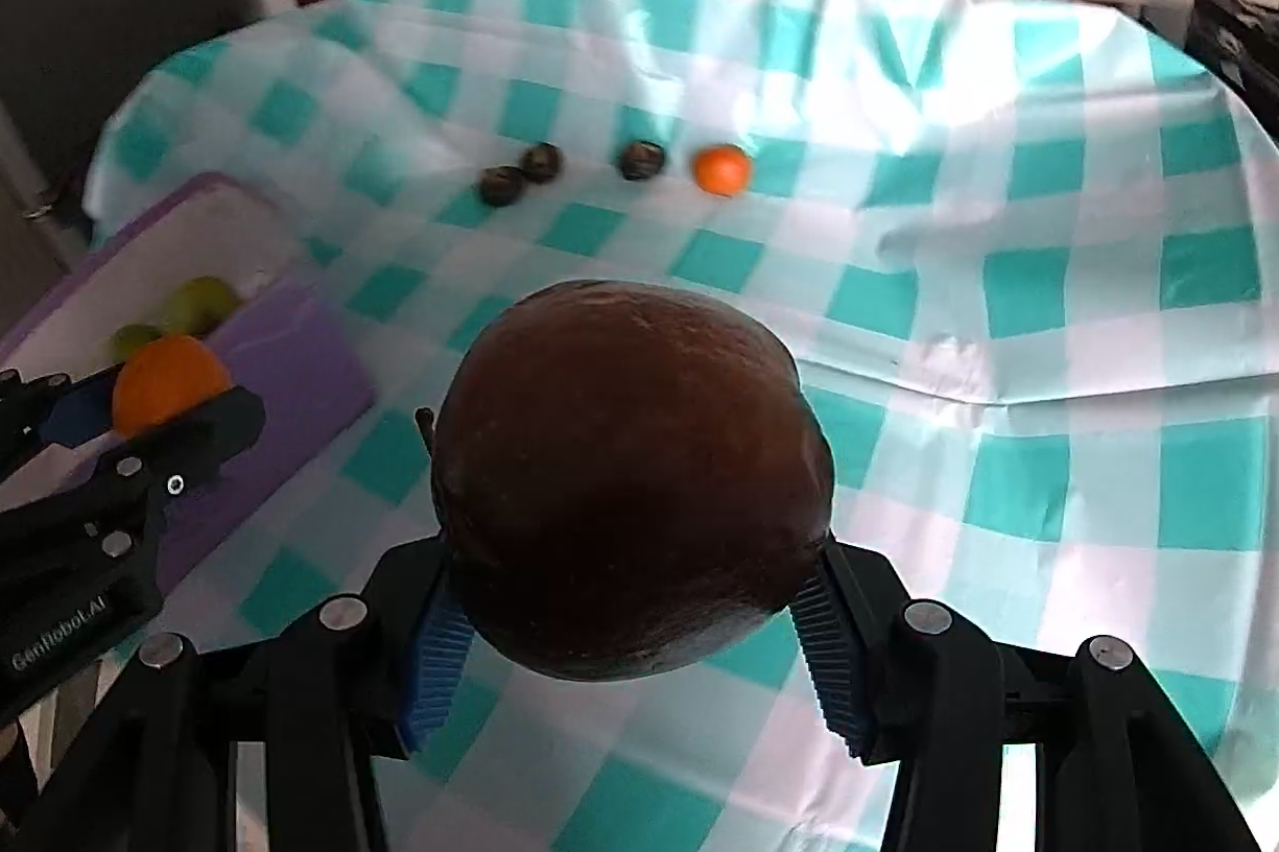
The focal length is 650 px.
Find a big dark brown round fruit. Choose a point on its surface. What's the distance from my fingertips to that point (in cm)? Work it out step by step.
Where the fingertips would meet: pixel (638, 512), depth: about 12.9 cm
Big dark brown round fruit: pixel (633, 462), depth: about 7.5 cm
Forward = object depth - fingertip depth = 7.5 - 12.9 = -5.4 cm
Right of the fingertips: about -0.1 cm
Down from the fingertips: about -2.2 cm
Straight-line distance = sqrt(forward^2 + right^2 + down^2) = sqrt((-5.4)^2 + (-0.1)^2 + (-2.2)^2) = 5.8 cm
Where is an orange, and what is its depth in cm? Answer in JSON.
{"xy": [174, 372], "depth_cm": 14.3}
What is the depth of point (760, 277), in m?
0.426
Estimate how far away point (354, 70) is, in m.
0.531
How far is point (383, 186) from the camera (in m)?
0.556
